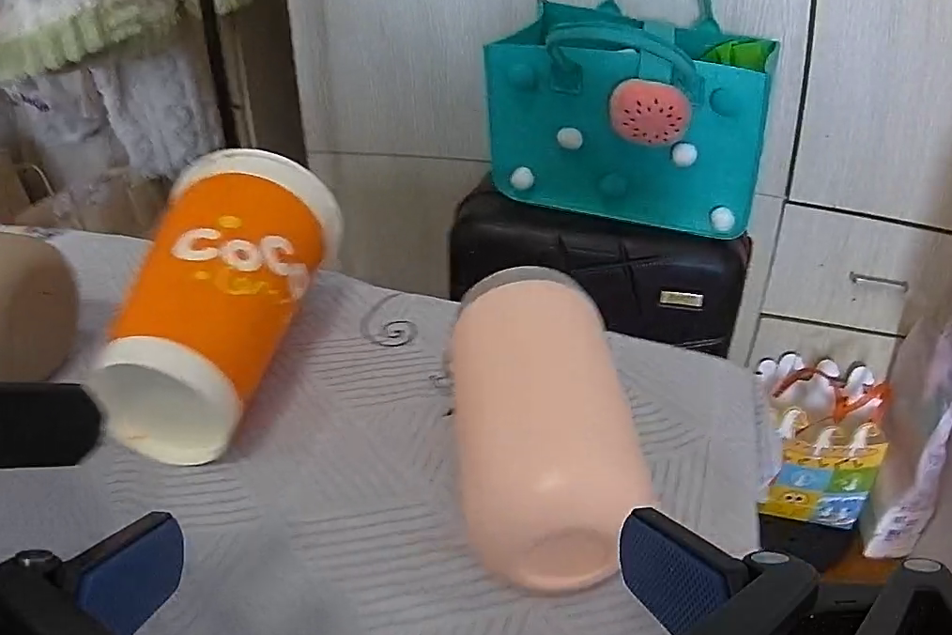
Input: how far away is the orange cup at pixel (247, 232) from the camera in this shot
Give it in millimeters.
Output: 286 millimeters
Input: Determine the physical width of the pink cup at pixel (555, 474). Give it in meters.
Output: 0.057 meters
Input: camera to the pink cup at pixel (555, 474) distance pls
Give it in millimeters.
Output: 193 millimeters
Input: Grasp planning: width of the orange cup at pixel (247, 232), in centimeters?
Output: 6.6 centimeters
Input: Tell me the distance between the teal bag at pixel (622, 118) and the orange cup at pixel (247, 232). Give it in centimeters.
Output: 46.8 centimeters
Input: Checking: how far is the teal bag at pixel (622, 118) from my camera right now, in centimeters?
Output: 61.8 centimeters
